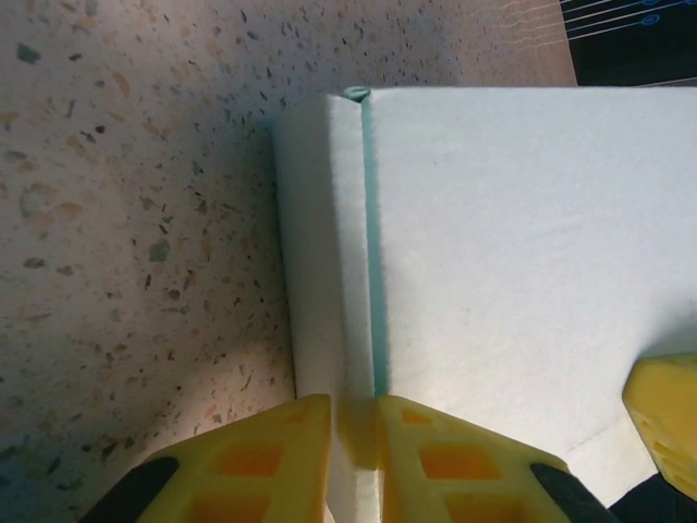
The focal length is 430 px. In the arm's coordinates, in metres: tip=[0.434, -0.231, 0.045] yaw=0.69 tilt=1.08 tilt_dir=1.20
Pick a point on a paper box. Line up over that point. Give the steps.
Paper box: pixel (490, 244)
Going straight down, the gripper lands at: (354, 416)
Gap right in the image ~ 0.025 m
Gap up in the image ~ 0.038 m
Image right, in the arm's axes = (cos(yaw), sin(yaw)) = (cos(0.69), sin(0.69)) = (0.771, 0.637)
Image up, in the arm's axes = (-sin(yaw), cos(yaw)) = (-0.637, 0.771)
Move = gap right * image right + gap up * image up = 0.025 * (0.771, 0.637) + 0.038 * (-0.637, 0.771) = (-0.005, 0.045) m
New position = tip + move = (0.434, -0.231) + (-0.005, 0.045) = (0.429, -0.186) m
Distance to move = sqrt((-0.005)**2 + 0.045**2) = 0.045 m
Lined up already (within 0.02 m)? 0.045 >= 0.02, so no
